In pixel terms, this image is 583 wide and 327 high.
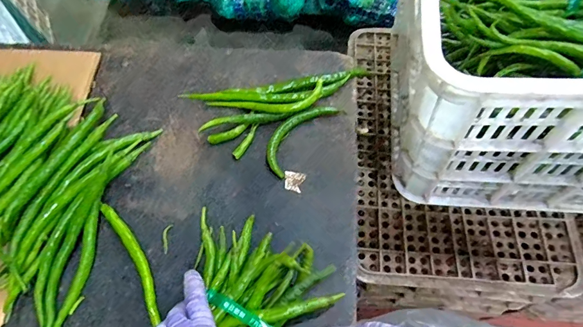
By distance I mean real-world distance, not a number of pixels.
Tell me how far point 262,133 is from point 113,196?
223 millimetres

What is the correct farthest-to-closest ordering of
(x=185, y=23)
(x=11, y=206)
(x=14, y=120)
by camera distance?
(x=185, y=23), (x=14, y=120), (x=11, y=206)

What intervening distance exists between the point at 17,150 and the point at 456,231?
71.0 centimetres

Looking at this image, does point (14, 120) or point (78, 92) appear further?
point (78, 92)

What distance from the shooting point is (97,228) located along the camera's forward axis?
50.4 cm

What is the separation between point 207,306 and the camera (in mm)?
398

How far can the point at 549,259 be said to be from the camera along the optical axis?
0.670m

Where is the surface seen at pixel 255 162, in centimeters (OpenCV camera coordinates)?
(-5.1, -0.1, 54.1)

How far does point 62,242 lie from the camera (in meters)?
0.491

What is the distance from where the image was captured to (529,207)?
2.015ft

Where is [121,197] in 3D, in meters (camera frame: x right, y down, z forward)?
(-0.231, 0.047, 0.527)

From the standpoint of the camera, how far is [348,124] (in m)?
0.562

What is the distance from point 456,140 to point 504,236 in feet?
1.138

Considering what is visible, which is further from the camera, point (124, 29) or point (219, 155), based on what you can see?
point (124, 29)

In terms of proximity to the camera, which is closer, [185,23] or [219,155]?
[219,155]

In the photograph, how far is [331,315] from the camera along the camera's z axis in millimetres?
444

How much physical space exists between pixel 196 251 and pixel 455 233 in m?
0.477

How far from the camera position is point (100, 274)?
1.585 ft

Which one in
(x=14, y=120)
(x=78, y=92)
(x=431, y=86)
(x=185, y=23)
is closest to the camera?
(x=431, y=86)

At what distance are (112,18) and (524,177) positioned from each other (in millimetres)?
1766

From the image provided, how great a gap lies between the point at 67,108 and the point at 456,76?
19.06 inches

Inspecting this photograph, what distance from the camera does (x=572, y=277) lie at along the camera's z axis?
2.127 ft

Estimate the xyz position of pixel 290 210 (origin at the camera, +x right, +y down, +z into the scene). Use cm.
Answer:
(-0.1, 6.2, 51.3)
